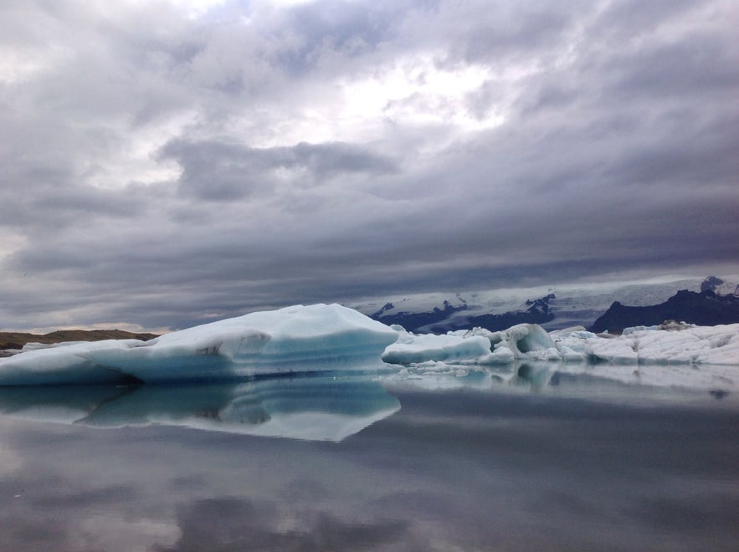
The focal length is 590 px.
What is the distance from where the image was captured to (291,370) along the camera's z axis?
53.4ft

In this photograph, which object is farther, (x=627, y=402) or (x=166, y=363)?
(x=166, y=363)

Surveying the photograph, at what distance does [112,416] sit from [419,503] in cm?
643

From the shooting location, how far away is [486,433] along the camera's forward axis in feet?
22.3

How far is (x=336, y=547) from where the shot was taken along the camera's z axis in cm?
328

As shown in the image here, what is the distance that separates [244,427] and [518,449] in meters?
3.48

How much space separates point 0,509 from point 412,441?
12.5 ft

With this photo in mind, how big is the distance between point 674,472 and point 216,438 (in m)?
4.68

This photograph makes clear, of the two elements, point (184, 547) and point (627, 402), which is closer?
point (184, 547)

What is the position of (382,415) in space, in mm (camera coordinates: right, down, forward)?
(193, 2006, 8422)

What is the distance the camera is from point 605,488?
444 centimetres

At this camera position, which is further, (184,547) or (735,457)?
(735,457)

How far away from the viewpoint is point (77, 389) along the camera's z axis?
14.4 meters

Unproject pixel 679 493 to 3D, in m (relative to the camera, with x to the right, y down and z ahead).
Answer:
(2.28, 1.60, 4.29)

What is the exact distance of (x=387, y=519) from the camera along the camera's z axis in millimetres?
3740

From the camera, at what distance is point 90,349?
43.0 ft

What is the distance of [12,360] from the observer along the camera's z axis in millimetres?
14148

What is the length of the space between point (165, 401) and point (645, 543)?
9594mm

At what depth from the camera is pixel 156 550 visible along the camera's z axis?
3.24m

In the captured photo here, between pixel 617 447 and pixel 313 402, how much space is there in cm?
559

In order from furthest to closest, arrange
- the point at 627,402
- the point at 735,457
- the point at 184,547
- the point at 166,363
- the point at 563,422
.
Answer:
the point at 166,363 > the point at 627,402 > the point at 563,422 > the point at 735,457 > the point at 184,547

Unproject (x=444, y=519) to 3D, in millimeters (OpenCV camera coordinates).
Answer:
(478, 1547, 3709)

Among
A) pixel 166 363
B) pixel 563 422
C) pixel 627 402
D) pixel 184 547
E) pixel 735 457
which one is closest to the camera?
pixel 184 547
